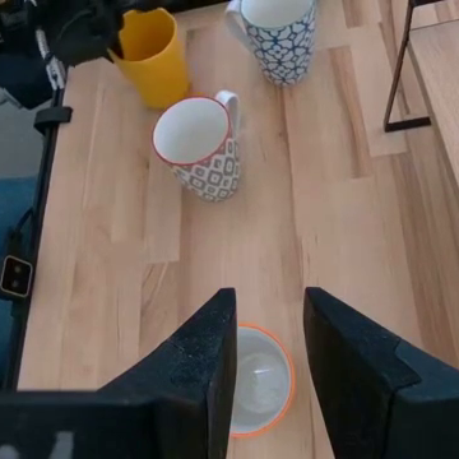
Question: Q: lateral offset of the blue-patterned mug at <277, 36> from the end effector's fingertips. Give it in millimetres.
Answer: 38 millimetres right, roughly.

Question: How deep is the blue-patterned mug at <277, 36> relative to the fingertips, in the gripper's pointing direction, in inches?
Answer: 16.2 inches.

